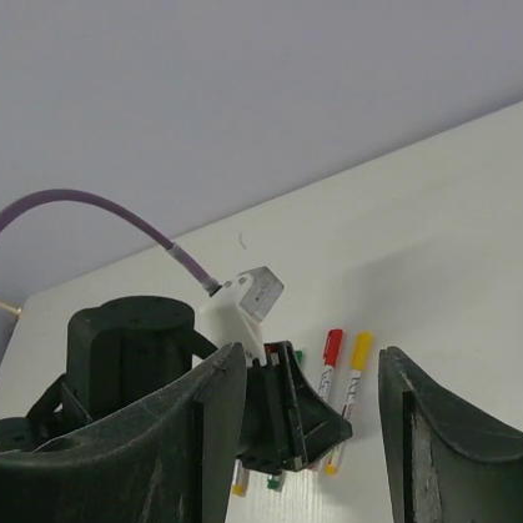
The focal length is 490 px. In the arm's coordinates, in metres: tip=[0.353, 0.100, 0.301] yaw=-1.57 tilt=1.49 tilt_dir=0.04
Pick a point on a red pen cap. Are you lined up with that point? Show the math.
Red pen cap: at (335, 336)
Spot straight below the gripper: (512, 515)
Offset right in the picture ≈ -0.140 m
Offset up in the picture ≈ 0.182 m
Picture right, in the arm's axes = (cos(yaw), sin(yaw)) = (cos(-1.57), sin(-1.57)) = (0.001, -1.000)
Picture up, in the arm's axes = (-sin(yaw), cos(yaw)) = (1.000, 0.001)
Move = offset right × picture right + offset up × picture up = -0.140 × (0.001, -1.000) + 0.182 × (1.000, 0.001) = (0.182, 0.140) m
Target = tip + move = (0.353, 0.100) + (0.182, 0.140) = (0.535, 0.240) m
Length of the move = √(0.182² + 0.140²) = 0.230 m
Lined up (within 0.02 m)? 0.230 ≥ 0.02, so no
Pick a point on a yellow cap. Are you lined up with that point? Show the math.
Yellow cap: at (365, 337)
Spot straight below the gripper: (512, 515)
Offset right in the picture ≈ -0.109 m
Offset up in the picture ≈ 0.174 m
Picture right, in the arm's axes = (cos(yaw), sin(yaw)) = (cos(-1.57), sin(-1.57)) = (0.001, -1.000)
Picture up, in the arm's axes = (-sin(yaw), cos(yaw)) = (1.000, 0.001)
Move = offset right × picture right + offset up × picture up = -0.109 × (0.001, -1.000) + 0.174 × (1.000, 0.001) = (0.174, 0.109) m
Target = tip + move = (0.353, 0.100) + (0.174, 0.109) = (0.527, 0.209) m
Length of the move = √(0.174² + 0.109²) = 0.205 m
Lined up (within 0.02 m)? 0.205 ≥ 0.02, so no
